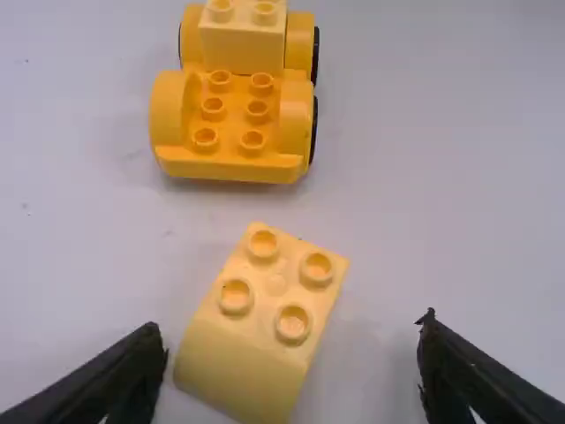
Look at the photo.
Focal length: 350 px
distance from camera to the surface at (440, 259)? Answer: about 122 mm
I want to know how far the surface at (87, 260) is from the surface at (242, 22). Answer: about 102 mm
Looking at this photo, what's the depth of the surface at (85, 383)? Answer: about 62 mm
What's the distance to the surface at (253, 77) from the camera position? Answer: about 134 mm
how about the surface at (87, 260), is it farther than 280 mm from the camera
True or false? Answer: false
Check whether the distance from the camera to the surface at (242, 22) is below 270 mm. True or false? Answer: true
